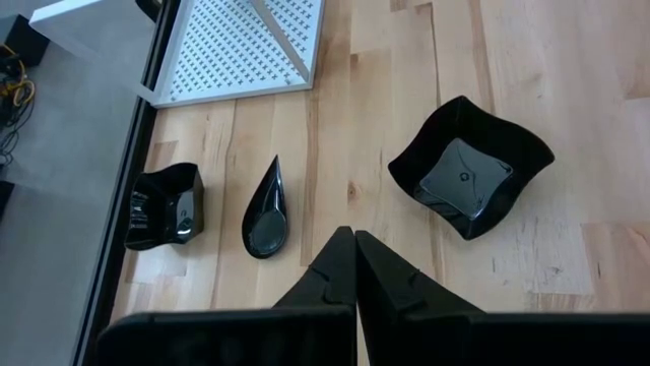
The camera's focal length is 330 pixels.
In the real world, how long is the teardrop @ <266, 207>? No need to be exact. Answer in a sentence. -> The length of the teardrop @ <266, 207> is about 8 centimetres.
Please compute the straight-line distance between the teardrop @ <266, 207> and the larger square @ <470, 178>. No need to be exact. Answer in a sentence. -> The Euclidean distance from the teardrop @ <266, 207> to the larger square @ <470, 178> measures 18 centimetres.
